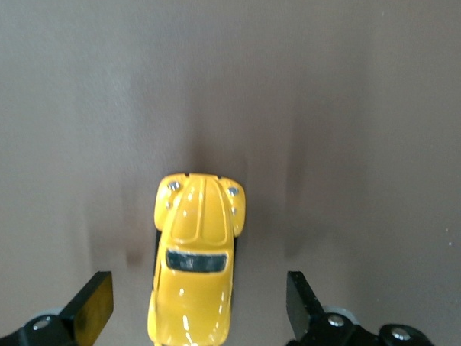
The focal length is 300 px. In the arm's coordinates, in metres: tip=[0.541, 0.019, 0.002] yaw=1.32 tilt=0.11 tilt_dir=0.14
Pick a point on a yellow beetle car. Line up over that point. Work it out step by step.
Yellow beetle car: at (200, 208)
Spot straight below the gripper: (200, 277)
Error right in the image ≈ 0.002 m
Error up in the image ≈ 0.044 m
Image right, in the arm's axes = (cos(yaw), sin(yaw)) = (cos(1.32), sin(1.32)) = (0.248, 0.969)
Image up, in the arm's axes = (-sin(yaw), cos(yaw)) = (-0.969, 0.248)
Move = error right × image right + error up × image up = 0.002 × (0.248, 0.969) + 0.044 × (-0.969, 0.248) = (-0.042, 0.013) m
Target = tip + move = (0.541, 0.019) + (-0.042, 0.013) = (0.499, 0.032) m
Length of the move = √((-0.042)² + 0.013²) = 0.044 m
Already lined up (within 0.02 m)? 0.044 ≥ 0.02, so no
